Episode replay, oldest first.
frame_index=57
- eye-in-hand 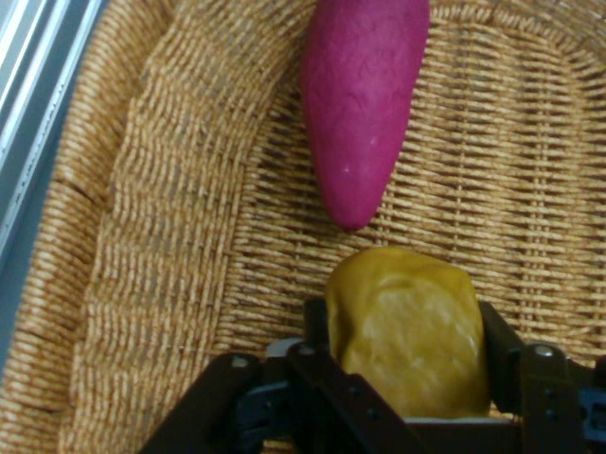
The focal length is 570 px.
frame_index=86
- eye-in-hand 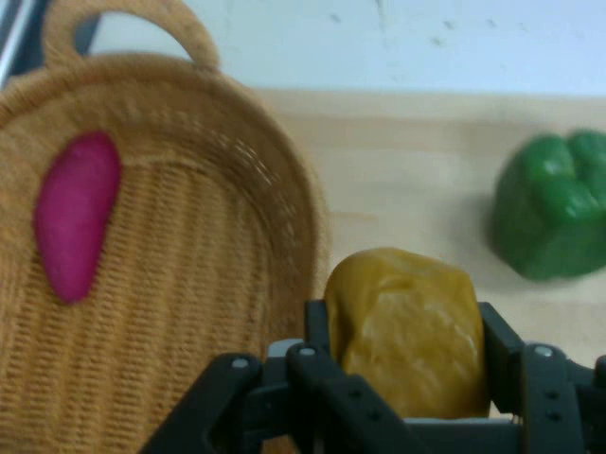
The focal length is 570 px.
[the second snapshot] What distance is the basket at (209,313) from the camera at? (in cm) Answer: 37.6
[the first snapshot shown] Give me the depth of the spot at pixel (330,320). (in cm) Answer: 16.3
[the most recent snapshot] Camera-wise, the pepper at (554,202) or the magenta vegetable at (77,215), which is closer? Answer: pepper
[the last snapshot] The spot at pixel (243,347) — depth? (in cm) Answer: 36.7
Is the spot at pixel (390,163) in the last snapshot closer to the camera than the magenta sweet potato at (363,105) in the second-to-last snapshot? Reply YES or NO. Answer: NO
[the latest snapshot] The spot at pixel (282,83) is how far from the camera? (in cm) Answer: 41.5
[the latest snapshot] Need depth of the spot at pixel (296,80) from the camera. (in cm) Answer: 41.4
